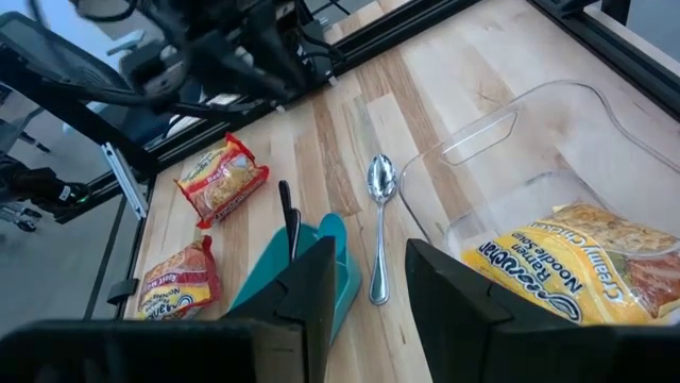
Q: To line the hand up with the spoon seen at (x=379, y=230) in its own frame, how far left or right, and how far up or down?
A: right 3.5 cm, then down 12.6 cm
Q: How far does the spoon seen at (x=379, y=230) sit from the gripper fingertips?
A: roughly 29.5 cm
